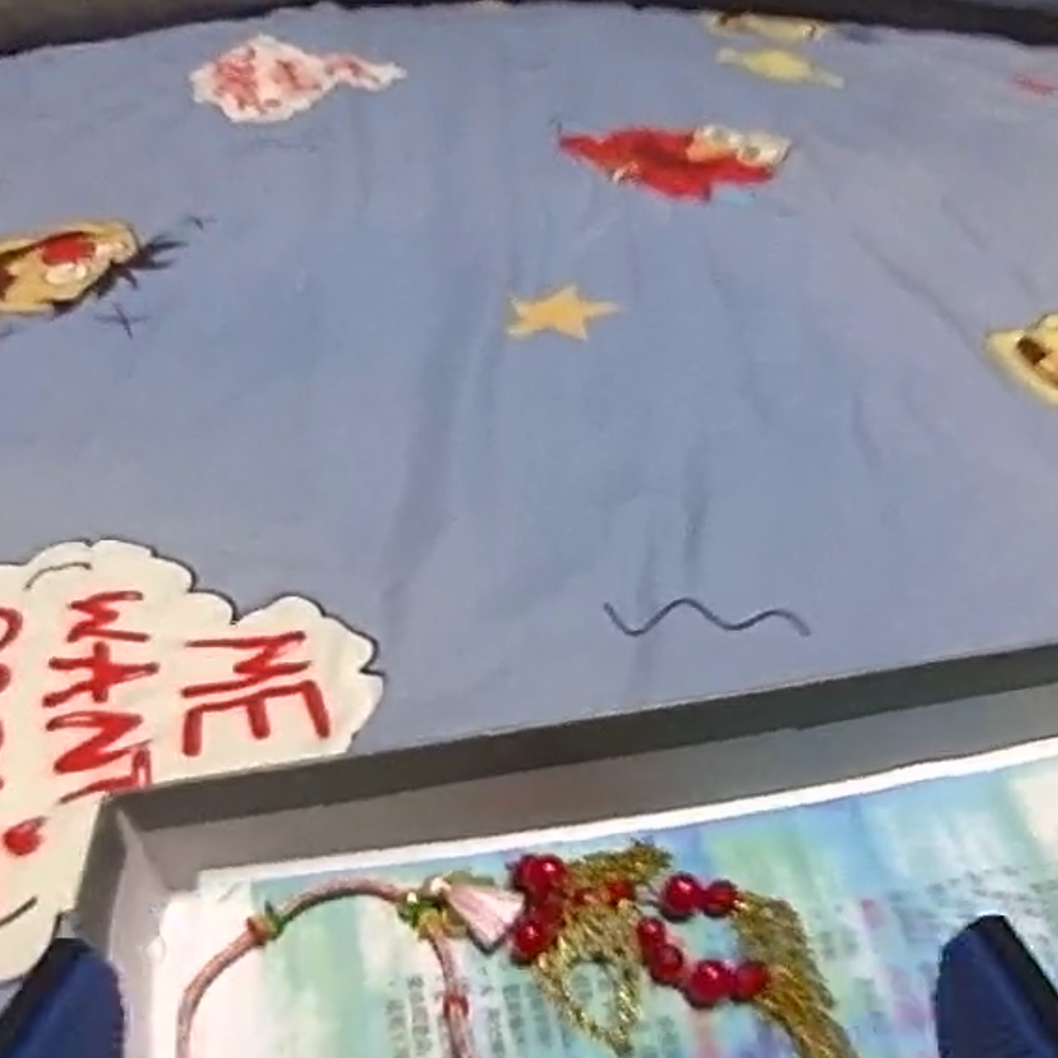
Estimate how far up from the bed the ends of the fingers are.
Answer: 10.6 cm
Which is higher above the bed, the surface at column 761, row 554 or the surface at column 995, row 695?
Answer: the surface at column 995, row 695
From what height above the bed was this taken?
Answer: 22.1 cm
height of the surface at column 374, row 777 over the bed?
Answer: 2.6 cm
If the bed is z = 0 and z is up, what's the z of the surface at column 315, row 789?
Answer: 2.5 cm
